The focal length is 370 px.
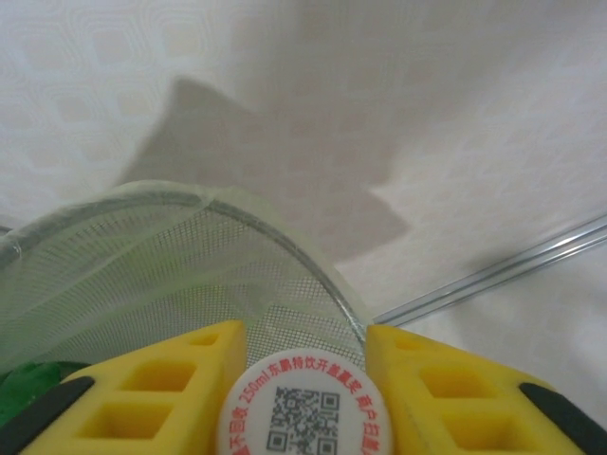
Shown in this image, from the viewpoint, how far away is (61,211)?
0.496 feet

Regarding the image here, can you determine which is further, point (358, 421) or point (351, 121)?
point (351, 121)

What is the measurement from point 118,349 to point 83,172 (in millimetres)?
171

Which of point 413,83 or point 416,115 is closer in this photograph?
point 413,83

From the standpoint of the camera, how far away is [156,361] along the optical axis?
7.1 cm

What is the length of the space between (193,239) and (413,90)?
231mm

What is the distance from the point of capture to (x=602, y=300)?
0.587m

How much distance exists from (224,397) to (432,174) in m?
0.406

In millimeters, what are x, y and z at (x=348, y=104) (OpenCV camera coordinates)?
(41, -108, 331)

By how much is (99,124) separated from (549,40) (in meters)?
0.383

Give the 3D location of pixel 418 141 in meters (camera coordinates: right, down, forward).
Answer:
(0.121, -0.087, 0.384)

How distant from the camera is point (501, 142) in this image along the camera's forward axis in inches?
15.87

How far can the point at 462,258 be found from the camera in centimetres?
64.5

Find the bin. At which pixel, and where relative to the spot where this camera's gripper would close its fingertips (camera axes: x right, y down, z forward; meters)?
(24,389), offset (-0.230, 0.105, 0.208)

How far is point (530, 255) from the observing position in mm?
656

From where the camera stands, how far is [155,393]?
6.0 centimetres

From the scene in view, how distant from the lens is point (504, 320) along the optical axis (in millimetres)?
677
